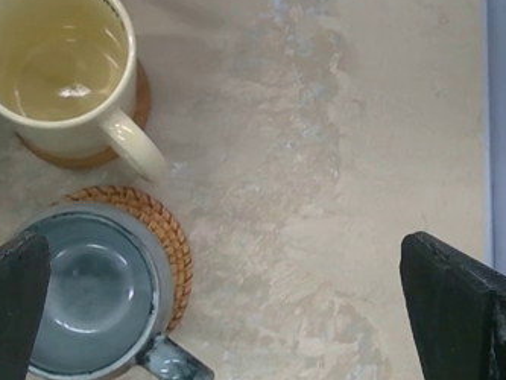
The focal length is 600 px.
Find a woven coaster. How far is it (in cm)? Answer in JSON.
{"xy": [125, 195], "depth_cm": 38.1}
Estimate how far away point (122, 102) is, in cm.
29.9
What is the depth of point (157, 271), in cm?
29.2
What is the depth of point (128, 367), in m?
0.289
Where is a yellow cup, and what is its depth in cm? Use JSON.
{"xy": [52, 58], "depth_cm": 37.3}
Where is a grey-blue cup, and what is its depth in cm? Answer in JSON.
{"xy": [108, 306], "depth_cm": 36.0}
